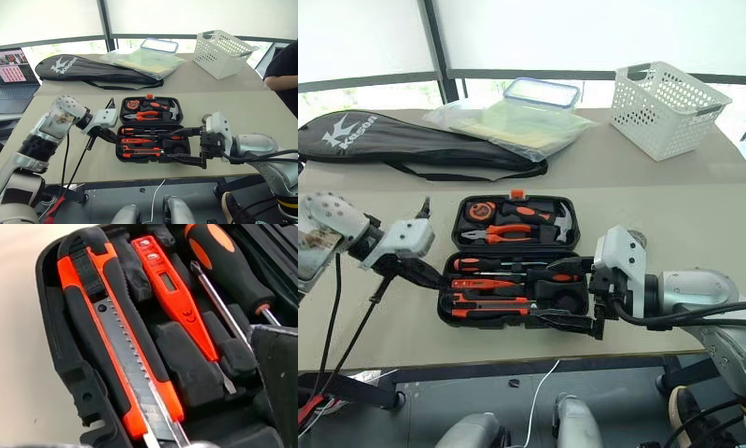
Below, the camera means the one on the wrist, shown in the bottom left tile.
Q1. need width of the tester located at column 177, row 299
Measure in meters. Roughly is fine. Digits only.
A1. 0.02

Q2. Farther one, the screwdriver located at column 229, row 267 or the knife located at column 123, row 359?
A2. screwdriver

Q3. What's the depth to the tester located at column 177, row 299 in meters? Roughly is fine. Digits only.
A3. 0.25

